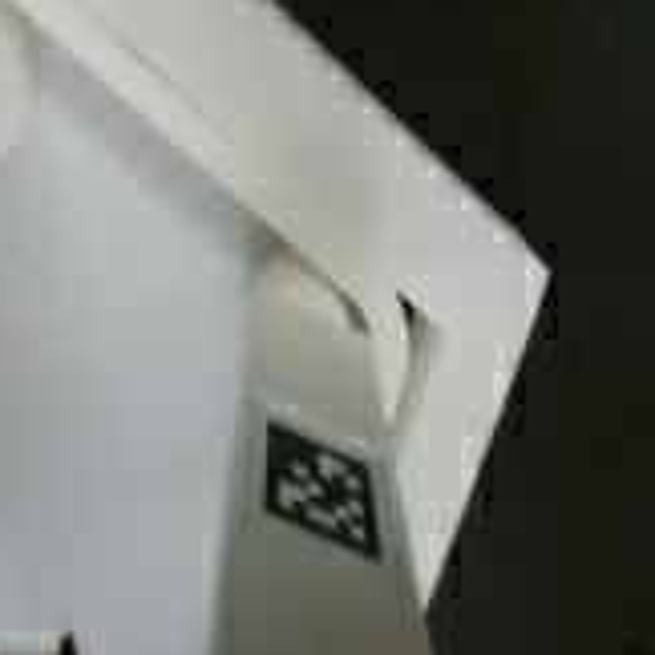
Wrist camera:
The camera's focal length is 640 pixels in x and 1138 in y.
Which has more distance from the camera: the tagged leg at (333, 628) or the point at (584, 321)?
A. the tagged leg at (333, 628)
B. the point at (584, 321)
B
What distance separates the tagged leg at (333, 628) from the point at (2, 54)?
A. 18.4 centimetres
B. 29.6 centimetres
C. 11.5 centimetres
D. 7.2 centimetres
C
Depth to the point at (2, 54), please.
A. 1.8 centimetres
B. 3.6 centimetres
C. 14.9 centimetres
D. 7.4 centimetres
C
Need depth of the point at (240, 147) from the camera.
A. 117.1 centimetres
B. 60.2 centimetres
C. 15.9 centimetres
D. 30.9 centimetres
C
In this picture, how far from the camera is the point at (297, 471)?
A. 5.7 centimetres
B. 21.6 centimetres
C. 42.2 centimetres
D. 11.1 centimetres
D
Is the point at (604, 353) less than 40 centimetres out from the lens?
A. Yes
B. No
A
